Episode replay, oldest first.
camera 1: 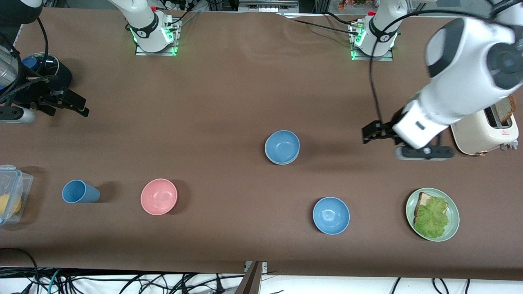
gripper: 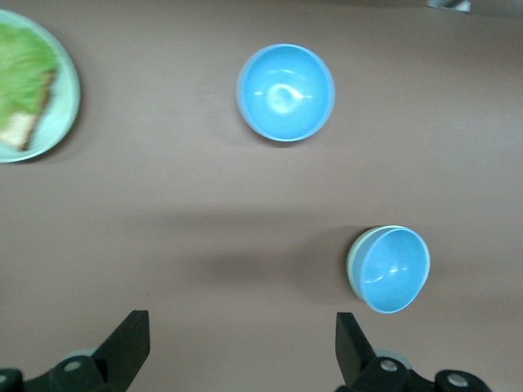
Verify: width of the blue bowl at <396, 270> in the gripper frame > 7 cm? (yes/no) yes
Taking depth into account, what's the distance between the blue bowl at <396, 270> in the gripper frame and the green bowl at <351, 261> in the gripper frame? 9.7 cm
